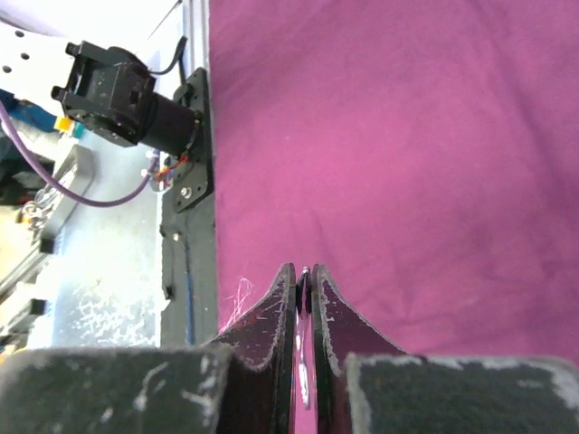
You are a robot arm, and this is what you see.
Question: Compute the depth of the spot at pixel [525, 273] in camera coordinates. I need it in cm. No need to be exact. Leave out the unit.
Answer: 21

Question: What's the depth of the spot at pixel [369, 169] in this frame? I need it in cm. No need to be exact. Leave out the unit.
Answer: 30

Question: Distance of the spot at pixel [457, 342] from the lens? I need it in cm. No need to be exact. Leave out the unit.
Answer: 22

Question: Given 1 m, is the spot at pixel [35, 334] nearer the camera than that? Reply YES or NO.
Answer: YES

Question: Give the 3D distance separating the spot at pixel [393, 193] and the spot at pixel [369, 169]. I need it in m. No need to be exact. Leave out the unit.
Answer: 0.03

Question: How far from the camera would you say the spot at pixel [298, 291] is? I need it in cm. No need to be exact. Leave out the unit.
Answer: 12

